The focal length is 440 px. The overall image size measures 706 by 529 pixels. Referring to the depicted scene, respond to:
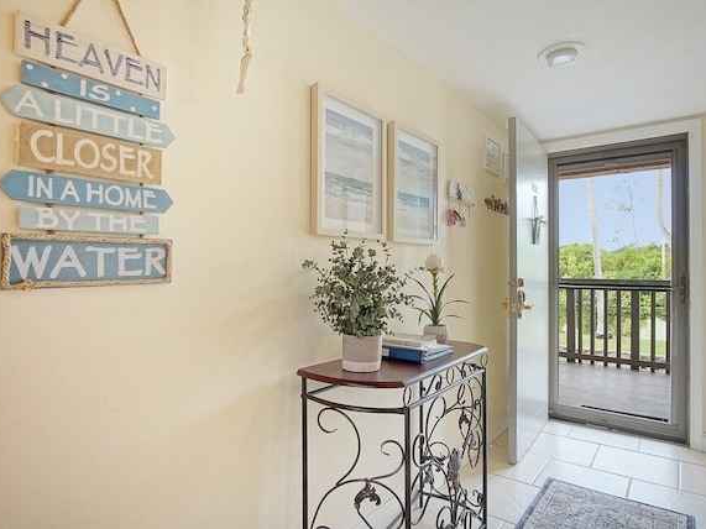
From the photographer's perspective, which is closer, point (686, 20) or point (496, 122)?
point (686, 20)

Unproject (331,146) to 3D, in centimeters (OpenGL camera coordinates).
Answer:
(-8, 43, -162)

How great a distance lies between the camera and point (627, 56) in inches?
81.3

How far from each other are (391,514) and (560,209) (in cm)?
264

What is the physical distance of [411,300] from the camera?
1.97 m

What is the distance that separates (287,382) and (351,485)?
572mm

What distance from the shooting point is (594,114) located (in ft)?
9.33

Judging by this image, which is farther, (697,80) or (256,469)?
(697,80)

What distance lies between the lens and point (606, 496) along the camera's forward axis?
223 centimetres

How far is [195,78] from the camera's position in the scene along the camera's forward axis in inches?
47.5

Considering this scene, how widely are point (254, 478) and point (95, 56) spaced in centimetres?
122

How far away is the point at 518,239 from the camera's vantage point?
2638mm

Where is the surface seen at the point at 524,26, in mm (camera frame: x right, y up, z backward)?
(711, 985, -1813)

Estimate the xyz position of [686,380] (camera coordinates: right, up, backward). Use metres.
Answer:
(2.24, -0.77, -2.93)

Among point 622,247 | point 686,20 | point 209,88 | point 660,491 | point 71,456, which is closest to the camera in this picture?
point 71,456

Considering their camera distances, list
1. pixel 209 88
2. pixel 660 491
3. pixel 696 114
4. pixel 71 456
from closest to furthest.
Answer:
pixel 71 456, pixel 209 88, pixel 660 491, pixel 696 114

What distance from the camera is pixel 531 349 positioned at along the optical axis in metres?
2.87

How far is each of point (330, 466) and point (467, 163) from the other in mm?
1872

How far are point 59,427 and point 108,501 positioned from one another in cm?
22

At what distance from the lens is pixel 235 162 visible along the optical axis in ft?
4.31

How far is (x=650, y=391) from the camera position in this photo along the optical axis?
348 centimetres

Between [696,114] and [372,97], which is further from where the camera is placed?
[696,114]

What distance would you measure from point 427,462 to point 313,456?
457 mm
